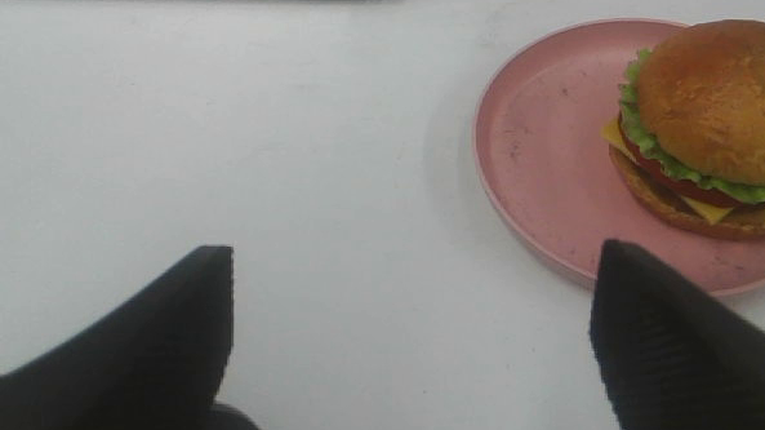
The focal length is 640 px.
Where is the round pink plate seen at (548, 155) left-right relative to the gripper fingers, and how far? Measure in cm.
right by 9.5 cm
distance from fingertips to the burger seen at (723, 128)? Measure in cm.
approximately 24.8 cm
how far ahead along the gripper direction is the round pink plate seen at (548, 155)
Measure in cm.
approximately 28.2 cm
